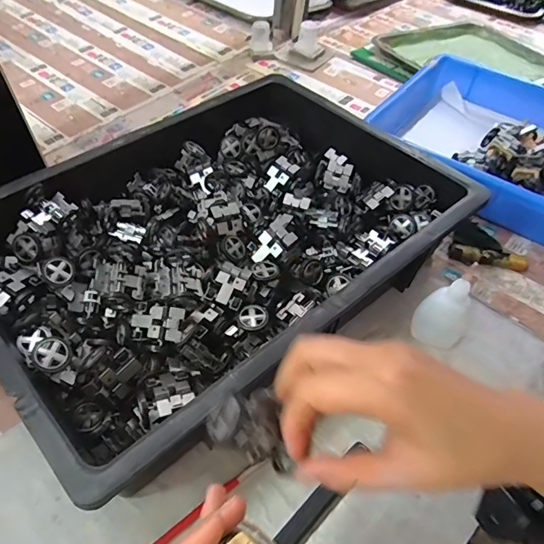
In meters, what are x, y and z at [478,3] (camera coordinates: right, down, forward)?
(0.444, -0.578, 1.036)

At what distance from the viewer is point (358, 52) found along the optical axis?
2.751 ft

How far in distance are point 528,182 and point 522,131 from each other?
103 mm

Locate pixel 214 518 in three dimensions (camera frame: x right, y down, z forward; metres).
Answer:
(-0.026, 0.111, 0.190)

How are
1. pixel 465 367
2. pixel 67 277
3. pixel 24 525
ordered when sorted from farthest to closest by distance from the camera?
pixel 465 367
pixel 67 277
pixel 24 525

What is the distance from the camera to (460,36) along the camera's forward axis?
0.916 metres

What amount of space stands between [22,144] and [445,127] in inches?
22.62

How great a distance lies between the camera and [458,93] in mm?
695

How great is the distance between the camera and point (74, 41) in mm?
793

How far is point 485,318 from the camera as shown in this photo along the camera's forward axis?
0.458 meters

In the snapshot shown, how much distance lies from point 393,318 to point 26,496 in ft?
1.176

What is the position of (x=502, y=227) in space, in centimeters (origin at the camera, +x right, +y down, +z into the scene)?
(27.3, -5.1, 54.9)

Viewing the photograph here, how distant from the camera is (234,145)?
0.526 m

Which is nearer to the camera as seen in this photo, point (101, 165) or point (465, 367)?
point (465, 367)

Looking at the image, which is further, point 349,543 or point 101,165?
point 101,165

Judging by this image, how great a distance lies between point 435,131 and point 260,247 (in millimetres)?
399

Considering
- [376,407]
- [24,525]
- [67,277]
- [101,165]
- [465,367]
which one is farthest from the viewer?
[101,165]

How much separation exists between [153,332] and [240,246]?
4.90 inches

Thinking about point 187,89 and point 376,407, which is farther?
point 187,89

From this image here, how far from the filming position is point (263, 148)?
52.2cm

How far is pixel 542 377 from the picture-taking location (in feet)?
1.394

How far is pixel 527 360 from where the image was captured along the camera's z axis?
0.438 metres

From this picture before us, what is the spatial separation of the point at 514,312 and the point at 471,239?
3.71 inches
